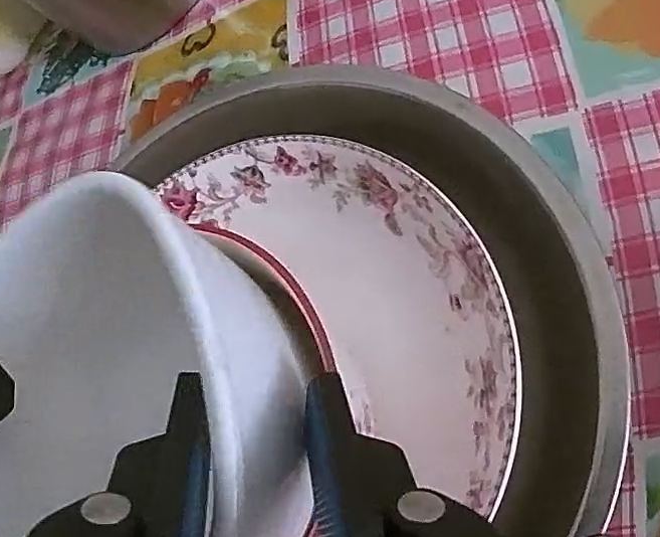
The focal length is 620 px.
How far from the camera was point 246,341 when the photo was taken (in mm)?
108

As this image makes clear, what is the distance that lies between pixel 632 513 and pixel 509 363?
0.259ft

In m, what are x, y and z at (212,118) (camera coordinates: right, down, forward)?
(-0.044, -0.057, 0.228)

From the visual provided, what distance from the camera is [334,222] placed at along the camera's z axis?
0.217m

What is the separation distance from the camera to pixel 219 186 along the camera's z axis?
9.02 inches

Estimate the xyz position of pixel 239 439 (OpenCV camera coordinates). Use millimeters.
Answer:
(-14, 28, 98)

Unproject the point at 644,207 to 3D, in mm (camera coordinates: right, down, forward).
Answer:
(114, -20, 200)

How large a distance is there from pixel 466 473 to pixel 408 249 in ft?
0.241

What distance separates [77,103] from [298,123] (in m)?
0.235

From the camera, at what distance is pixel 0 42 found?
385 mm

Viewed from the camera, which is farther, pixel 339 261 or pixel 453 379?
pixel 339 261

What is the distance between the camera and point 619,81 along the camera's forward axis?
215 mm

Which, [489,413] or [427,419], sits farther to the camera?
[427,419]

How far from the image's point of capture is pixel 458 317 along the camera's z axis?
0.186 m

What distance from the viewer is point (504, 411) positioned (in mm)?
157

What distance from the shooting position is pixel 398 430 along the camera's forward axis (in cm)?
19.5

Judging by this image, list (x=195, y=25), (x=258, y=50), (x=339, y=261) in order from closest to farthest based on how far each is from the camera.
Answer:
(x=339, y=261) → (x=258, y=50) → (x=195, y=25)

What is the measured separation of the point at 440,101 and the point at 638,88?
90 millimetres

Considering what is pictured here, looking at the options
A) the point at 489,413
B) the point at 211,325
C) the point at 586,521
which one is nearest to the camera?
the point at 211,325

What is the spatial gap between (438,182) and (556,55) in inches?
3.83

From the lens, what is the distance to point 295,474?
0.115 metres

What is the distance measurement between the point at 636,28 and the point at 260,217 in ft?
0.562

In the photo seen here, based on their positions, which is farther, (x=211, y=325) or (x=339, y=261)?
(x=339, y=261)
